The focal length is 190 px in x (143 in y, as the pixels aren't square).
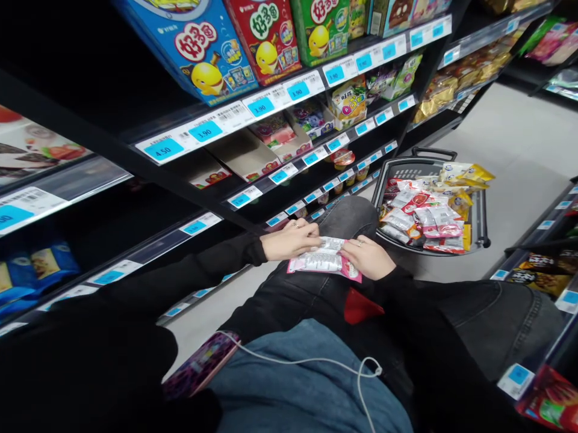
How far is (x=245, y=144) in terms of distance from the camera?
23.46 inches

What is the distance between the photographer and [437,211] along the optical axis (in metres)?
0.52

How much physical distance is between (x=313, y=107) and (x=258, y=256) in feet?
1.67

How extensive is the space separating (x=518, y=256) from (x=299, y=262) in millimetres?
1064

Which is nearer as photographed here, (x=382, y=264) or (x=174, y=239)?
(x=382, y=264)

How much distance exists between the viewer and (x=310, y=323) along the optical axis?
0.30 metres

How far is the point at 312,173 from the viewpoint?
78.6cm

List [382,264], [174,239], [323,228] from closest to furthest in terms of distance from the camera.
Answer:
[382,264] → [323,228] → [174,239]

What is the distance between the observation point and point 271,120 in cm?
49.3

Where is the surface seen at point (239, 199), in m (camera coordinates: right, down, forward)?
(-0.117, -0.055, 0.523)

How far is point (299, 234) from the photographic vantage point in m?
0.34

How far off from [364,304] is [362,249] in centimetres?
21.7

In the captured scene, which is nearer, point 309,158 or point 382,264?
point 382,264

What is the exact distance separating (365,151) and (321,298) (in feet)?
2.31

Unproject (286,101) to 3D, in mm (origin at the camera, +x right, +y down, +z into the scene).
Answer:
(-2, -263, 340)

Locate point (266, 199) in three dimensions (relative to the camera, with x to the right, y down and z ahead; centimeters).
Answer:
(-7.7, -8.7, 77.2)

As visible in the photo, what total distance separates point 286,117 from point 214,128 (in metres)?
0.25

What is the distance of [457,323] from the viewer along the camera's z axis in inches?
11.05

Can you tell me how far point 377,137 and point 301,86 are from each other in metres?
0.47

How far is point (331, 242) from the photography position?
361mm

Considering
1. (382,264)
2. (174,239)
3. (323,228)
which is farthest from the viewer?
(174,239)

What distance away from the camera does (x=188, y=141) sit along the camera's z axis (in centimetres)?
32.5
